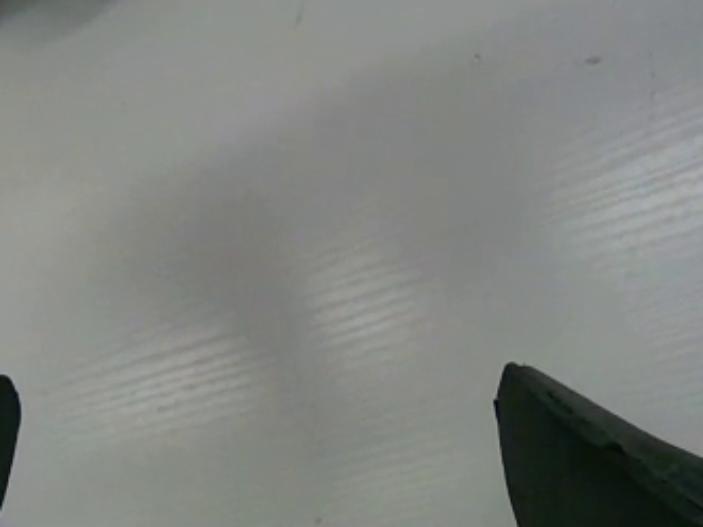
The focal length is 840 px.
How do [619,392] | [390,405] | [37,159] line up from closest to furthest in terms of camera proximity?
[619,392]
[390,405]
[37,159]

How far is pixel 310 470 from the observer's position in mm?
348

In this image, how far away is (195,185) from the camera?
14.75 inches

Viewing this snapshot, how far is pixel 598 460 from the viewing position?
105mm

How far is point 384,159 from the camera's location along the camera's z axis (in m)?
0.352

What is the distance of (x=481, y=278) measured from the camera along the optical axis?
337 mm

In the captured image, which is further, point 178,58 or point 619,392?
point 178,58

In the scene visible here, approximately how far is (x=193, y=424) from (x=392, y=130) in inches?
6.05

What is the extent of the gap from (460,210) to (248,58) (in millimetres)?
118

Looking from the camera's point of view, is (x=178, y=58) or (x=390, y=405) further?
(x=178, y=58)

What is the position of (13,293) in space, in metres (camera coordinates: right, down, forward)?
(-0.165, 0.014, 0.396)

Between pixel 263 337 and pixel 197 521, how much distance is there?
86 millimetres

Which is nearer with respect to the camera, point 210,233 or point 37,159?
point 210,233

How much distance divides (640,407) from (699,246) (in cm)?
6.3

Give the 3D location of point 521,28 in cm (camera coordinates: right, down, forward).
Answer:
(6.7, -9.4, 34.2)

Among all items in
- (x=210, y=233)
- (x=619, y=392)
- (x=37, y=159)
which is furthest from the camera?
(x=37, y=159)

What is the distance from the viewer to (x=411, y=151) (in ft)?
1.146

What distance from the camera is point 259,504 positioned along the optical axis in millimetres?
353

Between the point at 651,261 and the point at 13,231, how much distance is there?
0.946 feet

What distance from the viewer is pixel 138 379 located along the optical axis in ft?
1.225

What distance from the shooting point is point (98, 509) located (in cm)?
37.4

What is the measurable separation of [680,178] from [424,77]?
0.107 m

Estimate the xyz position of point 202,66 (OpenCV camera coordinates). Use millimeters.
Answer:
(-68, -90, 380)
